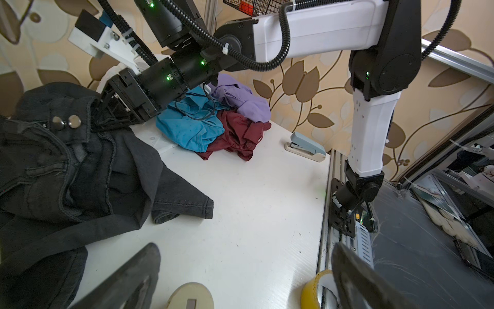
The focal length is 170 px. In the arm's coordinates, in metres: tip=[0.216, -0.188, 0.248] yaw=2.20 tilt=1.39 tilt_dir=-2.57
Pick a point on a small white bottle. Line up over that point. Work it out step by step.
Small white bottle: at (191, 295)
Where the gripper would land: below the image
Error right in the image ≈ -0.020 m
Error up in the image ≈ 0.013 m
Image right, in the arm's axes = (cos(yaw), sin(yaw)) = (cos(2.20), sin(2.20)) = (-0.589, 0.808)
Image up, in the arm's axes = (-sin(yaw), cos(yaw)) = (-0.808, -0.589)
Move = error right × image right + error up × image up = -0.020 × (-0.589, 0.808) + 0.013 × (-0.808, -0.589) = (0.001, -0.024) m
Goal = tip + move = (0.216, -0.188) + (0.001, -0.024) = (0.217, -0.212) m
Length of the move = √(0.001² + (-0.024)²) = 0.024 m
Lined up before the move (within 0.02 m)? 0.024 ≥ 0.02, so no
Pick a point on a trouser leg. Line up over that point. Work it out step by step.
Trouser leg: at (66, 173)
Where the gripper would land: below the image
Error right in the image ≈ -0.207 m
Error up in the image ≈ 0.123 m
Image right, in the arm's axes = (cos(yaw), sin(yaw)) = (cos(2.20), sin(2.20)) = (-0.589, 0.808)
Image up, in the arm's axes = (-sin(yaw), cos(yaw)) = (-0.808, -0.589)
Move = error right × image right + error up × image up = -0.207 × (-0.589, 0.808) + 0.123 × (-0.808, -0.589) = (0.023, -0.240) m
Goal = tip + move = (0.216, -0.188) + (0.023, -0.240) = (0.239, -0.428) m
Length of the move = √(0.023² + (-0.240)²) = 0.241 m
Lined up before the move (within 0.02 m)? 0.241 ≥ 0.02, so no
